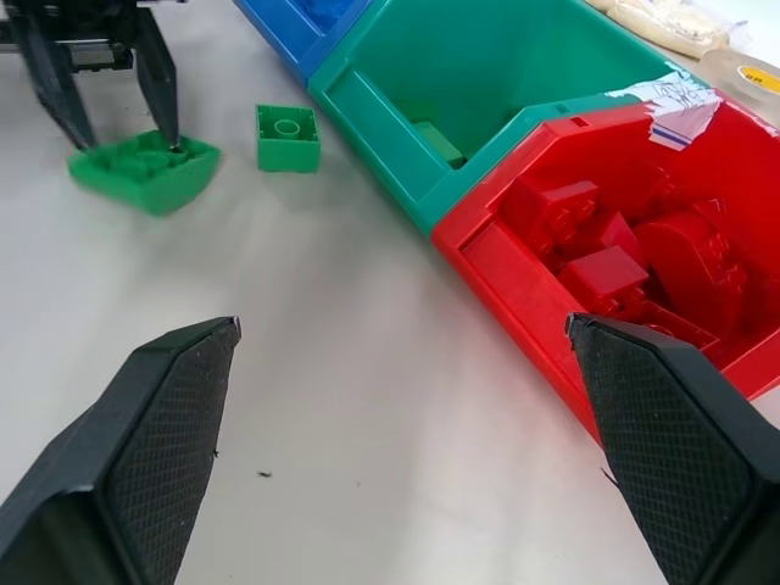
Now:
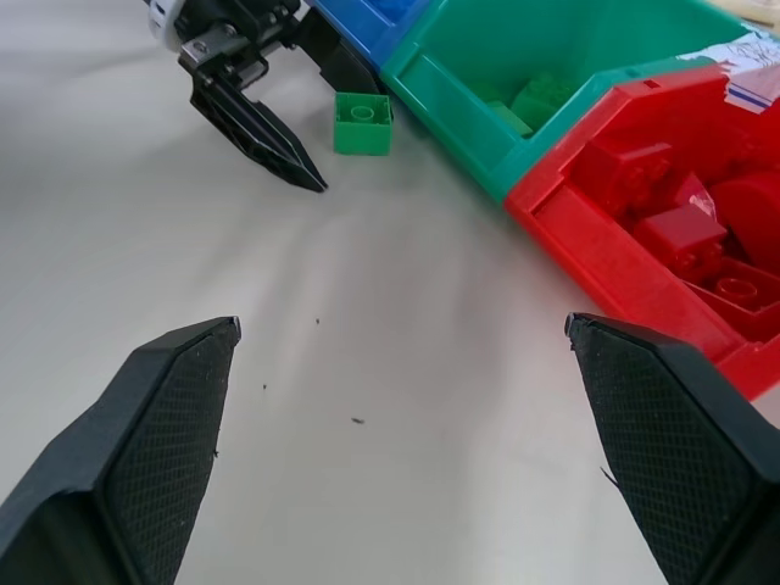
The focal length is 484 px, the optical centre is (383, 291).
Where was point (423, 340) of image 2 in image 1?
[340, 384]
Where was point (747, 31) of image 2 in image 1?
[671, 69]
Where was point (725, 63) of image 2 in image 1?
[650, 104]
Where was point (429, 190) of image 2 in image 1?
[356, 215]
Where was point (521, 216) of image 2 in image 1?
[447, 252]
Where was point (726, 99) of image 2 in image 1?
[651, 137]
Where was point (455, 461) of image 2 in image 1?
[367, 523]
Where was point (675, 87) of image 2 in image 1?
[603, 126]
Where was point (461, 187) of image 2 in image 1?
[390, 212]
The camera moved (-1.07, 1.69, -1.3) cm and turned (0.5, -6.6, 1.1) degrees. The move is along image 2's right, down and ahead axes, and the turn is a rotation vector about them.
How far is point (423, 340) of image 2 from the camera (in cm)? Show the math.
In image 1: (340, 384)
Lens distortion: small
With the camera's turn undone = (340, 384) rotated by (-0.5, 6.6, -1.1) degrees = (398, 388)
Parallax in y = 388 − 340 = 48 px
Pixels from centre = 388 − 291 = 97 px
Depth = (focal length × move down − pixels from centre × move ahead) / parallax = (484 × 1.69 − 97 × (-1.3)) / 48 = (817.96 − (-126.1)) / 48 = 944.06 / 48 = 19.7 cm
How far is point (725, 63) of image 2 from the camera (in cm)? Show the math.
In image 1: (650, 104)
Lens distortion: small
With the camera's turn undone = (650, 104) rotated by (-0.5, 6.6, -1.1) degrees = (723, 89)
Parallax in y = 89 − 63 = 26 px
Pixels from centre = 89 − 291 = -202 px
Depth = (focal length × move down − pixels from centre × move ahead) / parallax = (484 × 1.69 − (-202) × (-1.3)) / 26 = (817.96 − 262.6) / 26 = 555.36 / 26 = 21.4 cm
